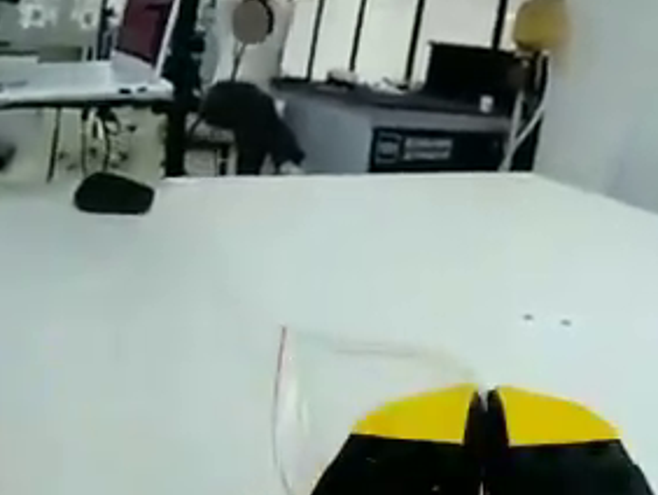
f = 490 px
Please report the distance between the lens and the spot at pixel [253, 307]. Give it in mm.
390 mm

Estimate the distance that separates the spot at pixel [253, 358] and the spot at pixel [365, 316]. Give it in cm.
10.8 cm

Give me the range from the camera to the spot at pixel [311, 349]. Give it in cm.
34.6 cm

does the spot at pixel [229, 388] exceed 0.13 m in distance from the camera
yes

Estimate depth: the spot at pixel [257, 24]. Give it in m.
2.642 m

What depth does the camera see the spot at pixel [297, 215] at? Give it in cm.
61.4 cm

